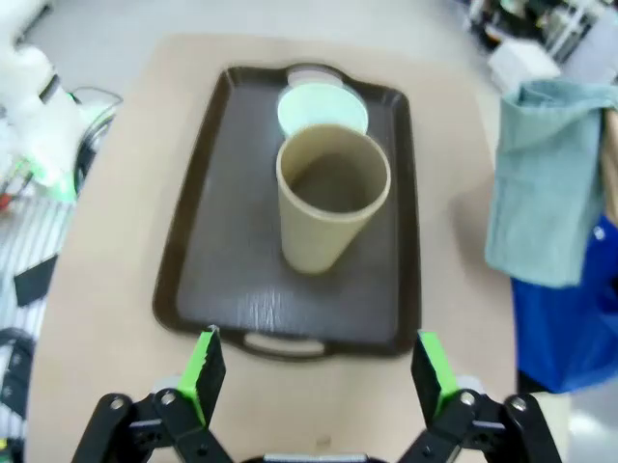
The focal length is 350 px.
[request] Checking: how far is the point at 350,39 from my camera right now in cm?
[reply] 194.5
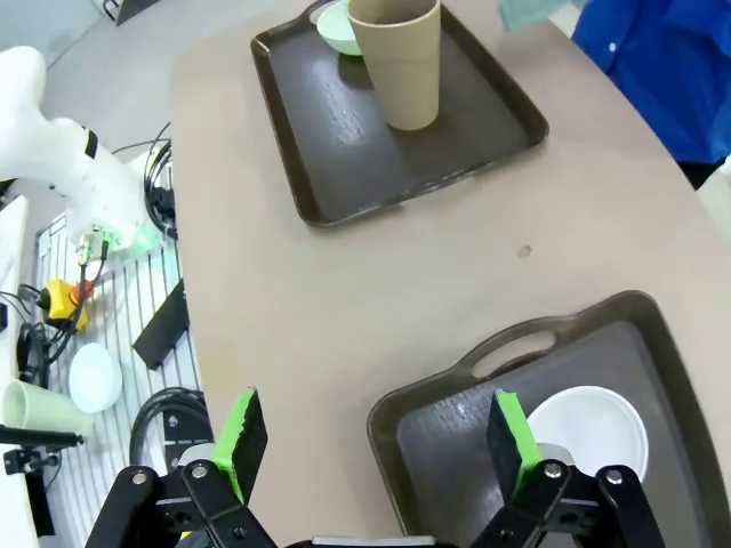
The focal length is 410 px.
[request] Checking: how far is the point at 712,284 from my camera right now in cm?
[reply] 33.3
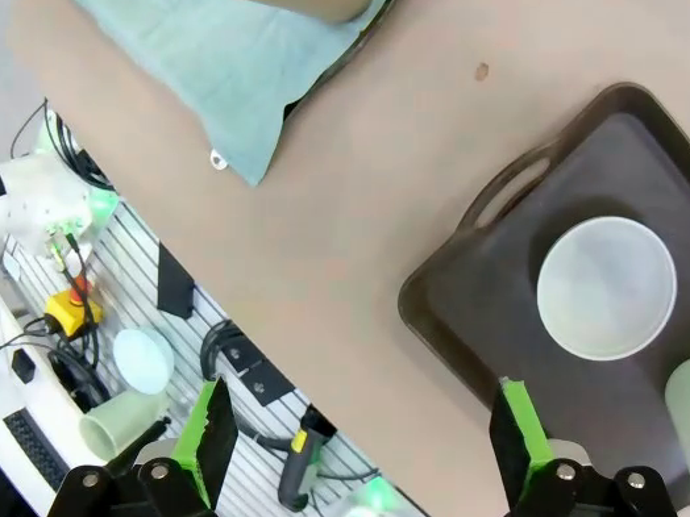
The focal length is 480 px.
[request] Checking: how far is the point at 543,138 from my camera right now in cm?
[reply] 36.8
